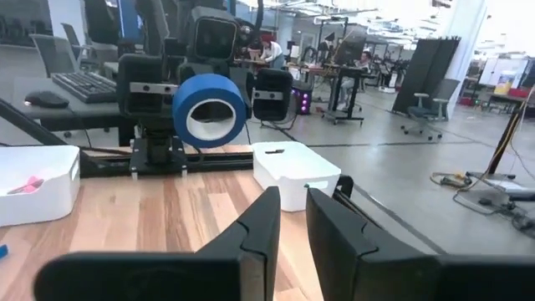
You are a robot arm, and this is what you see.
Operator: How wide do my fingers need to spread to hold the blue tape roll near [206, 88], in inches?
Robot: 2.3 in
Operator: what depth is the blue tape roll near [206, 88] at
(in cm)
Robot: 21.1 cm
